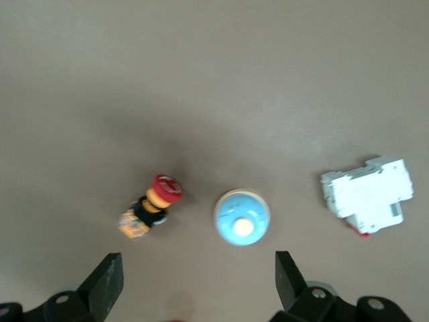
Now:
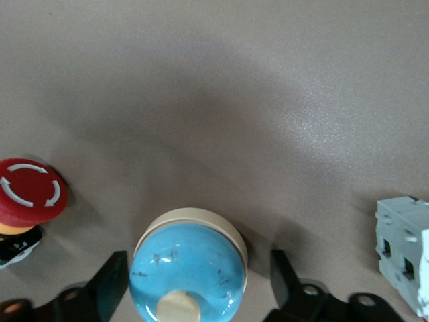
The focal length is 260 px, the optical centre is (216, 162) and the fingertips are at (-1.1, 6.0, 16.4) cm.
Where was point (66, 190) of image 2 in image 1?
[179, 187]
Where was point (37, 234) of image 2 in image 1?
[165, 212]
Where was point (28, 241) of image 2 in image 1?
[163, 214]
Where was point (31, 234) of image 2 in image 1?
[164, 212]
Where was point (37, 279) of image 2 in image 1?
[163, 236]
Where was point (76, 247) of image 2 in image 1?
[184, 217]
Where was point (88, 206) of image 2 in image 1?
[188, 195]
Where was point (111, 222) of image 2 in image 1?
[201, 201]
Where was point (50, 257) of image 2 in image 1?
[170, 224]
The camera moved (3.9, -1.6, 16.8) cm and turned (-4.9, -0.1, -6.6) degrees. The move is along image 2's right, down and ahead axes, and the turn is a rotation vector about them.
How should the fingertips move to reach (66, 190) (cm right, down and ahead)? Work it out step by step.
Same point in image 1: (179, 187)
Lens distortion: small
With the camera's turn undone = (179, 187) rotated by (4.9, 0.1, 6.6) degrees = (178, 160)
Shift in x = 178 - 66 = 112 px
Pixels from centre = 178 - 216 = -38 px
Depth = (focal length * move right - pixels from centre * move ahead) / shift = (260 * 3.9 - (-38) * 16.8) / 112 = (1014 - (-638.4)) / 112 = 1652.4 / 112 = 14.8 cm
Right of the camera = (x - centre x) * depth / focal length = (66 - 216) * 14.8 / 260 = -8.5 cm
Down from the camera = (y - centre y) * depth / focal length = (190 - 162) * 14.8 / 260 = 1.6 cm
From the fingertips = (right, down, depth) - fingertips = (-8.5, 1.6, 14.8) - (-1.1, 6.0, 16.4) = (-7.4, -4.4, -1.6) cm
Would the fingertips close on that exact spot? no
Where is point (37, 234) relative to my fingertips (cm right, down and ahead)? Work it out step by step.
Same point in image 1: (165, 212)
Lens distortion: small
With the camera's turn undone = (165, 212) rotated by (4.9, 0.1, 6.6) degrees = (162, 183)
Shift in x = 162 - 37 = 125 px
Pixels from centre = 162 - 216 = -54 px
Depth = (focal length * move right - pixels from centre * move ahead) / shift = (260 * 3.9 - (-54) * 16.8) / 125 = (1014 - (-907.2)) / 125 = 1921.2 / 125 = 15.4 cm
Right of the camera = (x - centre x) * depth / focal length = (37 - 216) * 15.4 / 260 = -10.6 cm
Down from the camera = (y - centre y) * depth / focal length = (234 - 162) * 15.4 / 260 = 4.3 cm
From the fingertips = (right, down, depth) - fingertips = (-10.6, 4.3, 15.4) - (-1.1, 6.0, 16.4) = (-9.5, -1.7, -1.0) cm
Would the fingertips close on that exact spot? no
